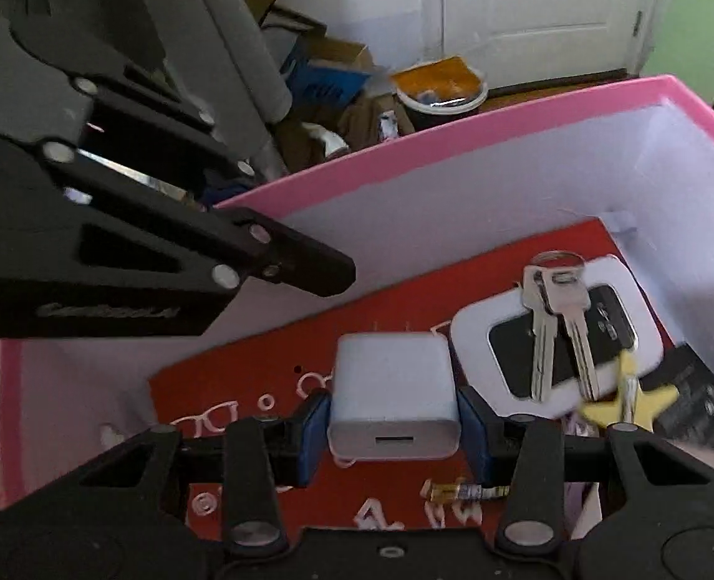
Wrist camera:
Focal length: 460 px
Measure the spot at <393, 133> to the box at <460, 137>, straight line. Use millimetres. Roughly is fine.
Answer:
1056
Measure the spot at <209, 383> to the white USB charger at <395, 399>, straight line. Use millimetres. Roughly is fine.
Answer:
107
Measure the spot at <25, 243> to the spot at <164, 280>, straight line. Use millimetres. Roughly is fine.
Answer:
33
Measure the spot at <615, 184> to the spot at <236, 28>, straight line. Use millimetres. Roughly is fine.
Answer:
744
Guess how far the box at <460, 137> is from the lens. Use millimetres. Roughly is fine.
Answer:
153
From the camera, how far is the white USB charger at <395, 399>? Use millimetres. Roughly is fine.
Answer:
124
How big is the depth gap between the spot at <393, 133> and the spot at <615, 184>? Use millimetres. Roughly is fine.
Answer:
939
